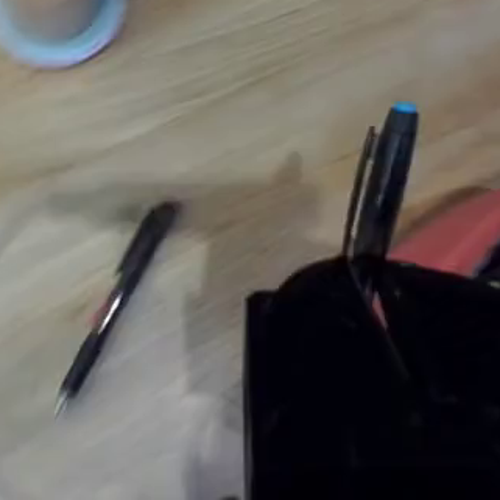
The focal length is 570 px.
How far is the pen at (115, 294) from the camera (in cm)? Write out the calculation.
True span ≈ 13.7 cm
Opposite edges: (57, 399), (169, 201)
Span in pixels = sqrt((169 - 57)^2 + (399 - 201)^2) = 227 px
Distance from the camera = focal length * true span / span in pixels = 570 * 13.7 / 227 = 34.4 cm
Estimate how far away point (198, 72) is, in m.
0.375
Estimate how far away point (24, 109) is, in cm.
35.9
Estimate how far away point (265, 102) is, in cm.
37.9
